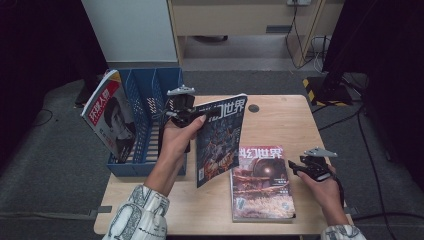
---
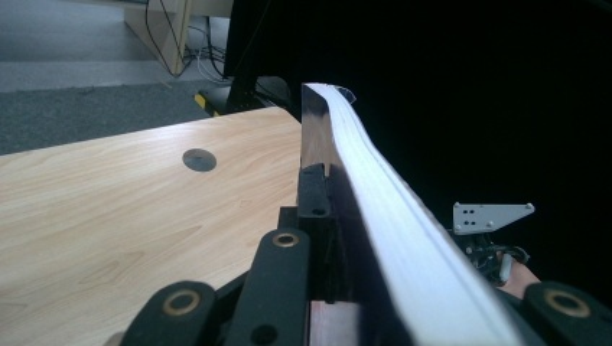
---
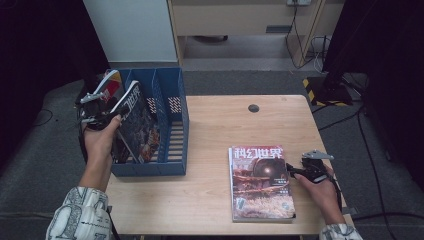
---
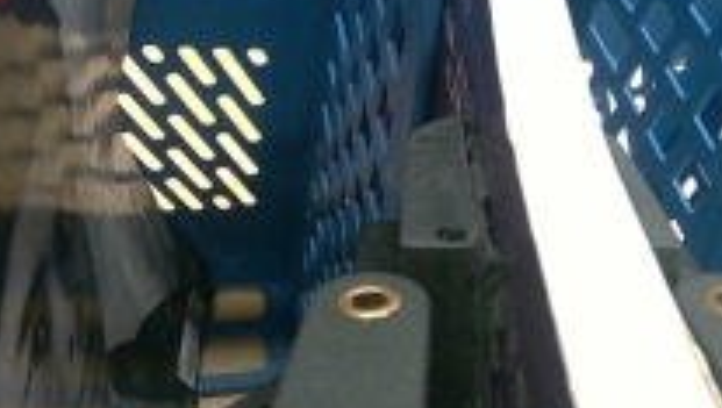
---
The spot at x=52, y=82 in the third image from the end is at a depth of one hundred twenty-nine centimetres.
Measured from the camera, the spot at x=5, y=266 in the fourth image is fifteen centimetres away.
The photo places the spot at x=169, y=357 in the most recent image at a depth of twenty-nine centimetres.
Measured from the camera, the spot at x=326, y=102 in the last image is twenty-four centimetres away.
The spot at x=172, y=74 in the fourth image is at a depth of twenty-five centimetres.
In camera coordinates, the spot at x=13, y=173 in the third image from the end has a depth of thirty-four centimetres.
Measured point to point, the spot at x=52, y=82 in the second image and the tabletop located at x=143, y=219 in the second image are one hundred thirty-three centimetres apart.
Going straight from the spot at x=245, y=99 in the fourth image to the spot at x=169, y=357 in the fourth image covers ten centimetres.
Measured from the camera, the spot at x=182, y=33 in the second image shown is one hundred fifty-five centimetres away.
